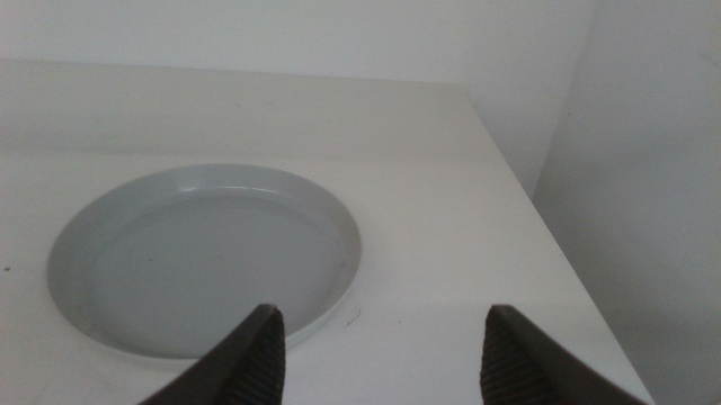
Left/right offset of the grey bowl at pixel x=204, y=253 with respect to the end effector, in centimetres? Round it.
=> Maybe 11 cm to the left.
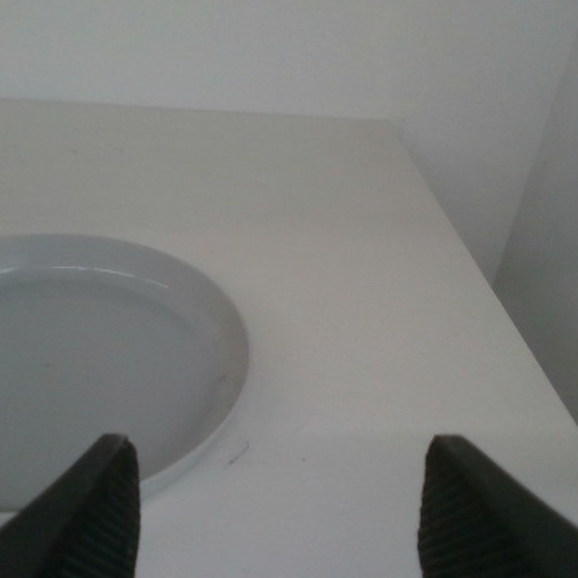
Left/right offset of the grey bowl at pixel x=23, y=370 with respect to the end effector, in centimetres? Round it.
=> Maybe 11 cm to the left.
